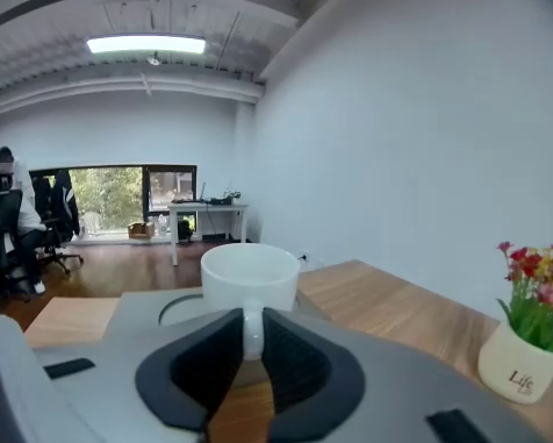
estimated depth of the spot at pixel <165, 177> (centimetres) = 274
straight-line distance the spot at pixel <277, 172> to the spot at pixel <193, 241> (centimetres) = 187
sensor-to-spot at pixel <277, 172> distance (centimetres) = 205
